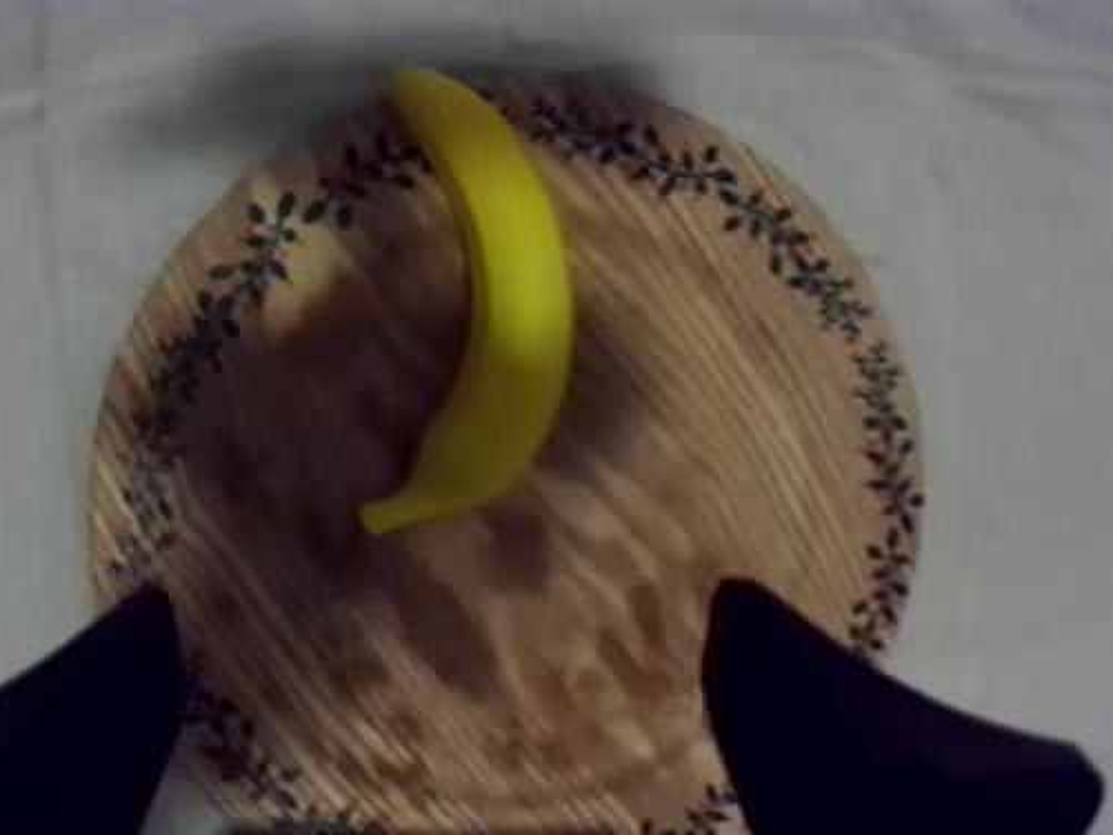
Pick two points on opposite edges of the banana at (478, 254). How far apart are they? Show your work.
Physical size ~ 12.6 cm
Endpoints: (460, 509), (489, 106)
Apparent size = sqrt((489 - 460)**2 + (509 - 106)**2) = 404 px
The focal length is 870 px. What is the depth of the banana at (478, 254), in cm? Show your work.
Distance = focal length * physical size / apparent size = 870 * 12.6 / 404 = 27.1 cm
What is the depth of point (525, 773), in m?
0.297
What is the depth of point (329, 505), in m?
0.283
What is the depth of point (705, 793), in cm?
30.5
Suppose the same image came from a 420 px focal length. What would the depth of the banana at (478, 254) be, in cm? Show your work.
Distance = focal length * physical size / apparent size = 420 * 12.6 / 404 = 13.1 cm
